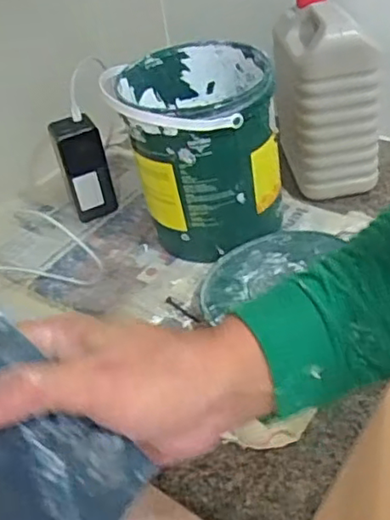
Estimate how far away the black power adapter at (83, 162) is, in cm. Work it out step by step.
Opposite edges: (67, 117), (101, 217)
Physical size ≈ 13.7 cm
Size in pixels = √((101 − 67)² + (217 − 117)²) = 106 px
Focal length ≈ 620 px
Distance from the camera = focal length × physical size ÷ size in pixels = 620 × 13.7 ÷ 106 = 80.1 cm
